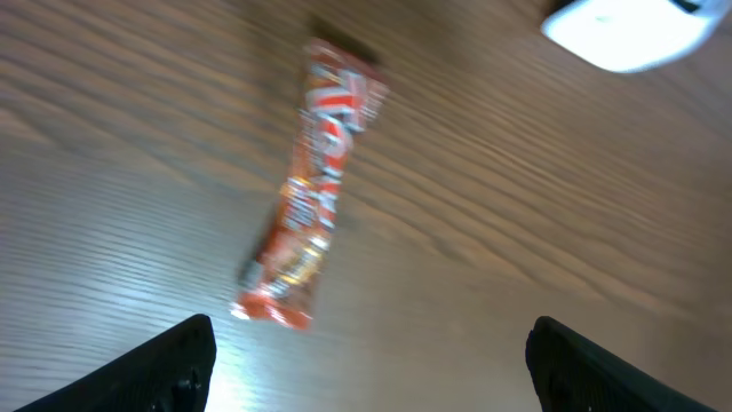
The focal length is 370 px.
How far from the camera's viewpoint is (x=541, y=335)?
90mm

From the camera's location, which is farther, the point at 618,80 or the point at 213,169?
the point at 618,80

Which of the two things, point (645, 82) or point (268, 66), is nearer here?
point (268, 66)

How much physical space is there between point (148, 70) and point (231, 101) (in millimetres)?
46

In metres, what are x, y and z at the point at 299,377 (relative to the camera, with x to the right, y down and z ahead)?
(-0.050, 0.122, 0.265)

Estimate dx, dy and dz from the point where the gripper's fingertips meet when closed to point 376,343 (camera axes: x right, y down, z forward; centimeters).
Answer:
(0.7, 7.0, 18.5)

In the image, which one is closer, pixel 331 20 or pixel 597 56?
pixel 331 20

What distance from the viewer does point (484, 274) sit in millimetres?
302

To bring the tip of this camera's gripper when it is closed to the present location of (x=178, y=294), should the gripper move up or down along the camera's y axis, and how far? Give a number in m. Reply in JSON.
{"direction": "down", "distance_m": 0.021}

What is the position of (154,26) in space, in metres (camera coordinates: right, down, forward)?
(-0.117, -0.098, 0.201)

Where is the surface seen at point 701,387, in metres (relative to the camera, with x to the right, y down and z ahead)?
(0.391, 0.212, 0.433)

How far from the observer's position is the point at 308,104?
0.216 meters

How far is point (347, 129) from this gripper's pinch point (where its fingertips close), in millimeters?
138

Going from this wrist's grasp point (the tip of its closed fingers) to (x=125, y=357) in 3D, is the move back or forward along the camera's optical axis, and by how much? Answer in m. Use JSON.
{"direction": "back", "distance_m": 0.024}

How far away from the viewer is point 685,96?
0.343m

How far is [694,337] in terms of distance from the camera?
1.353ft

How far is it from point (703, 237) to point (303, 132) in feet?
1.415

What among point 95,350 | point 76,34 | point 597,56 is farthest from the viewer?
point 597,56

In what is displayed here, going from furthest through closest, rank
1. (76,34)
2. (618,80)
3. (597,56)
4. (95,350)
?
(618,80)
(597,56)
(95,350)
(76,34)

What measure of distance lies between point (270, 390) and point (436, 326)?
0.434 feet

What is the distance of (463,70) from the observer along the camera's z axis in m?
0.265

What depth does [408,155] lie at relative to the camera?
0.861 feet

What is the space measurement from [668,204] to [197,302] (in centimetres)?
42.7

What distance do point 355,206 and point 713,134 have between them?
1.226ft

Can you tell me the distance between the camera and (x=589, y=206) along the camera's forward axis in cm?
32.7

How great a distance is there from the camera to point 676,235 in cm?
37.3

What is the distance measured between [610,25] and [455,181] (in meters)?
0.148
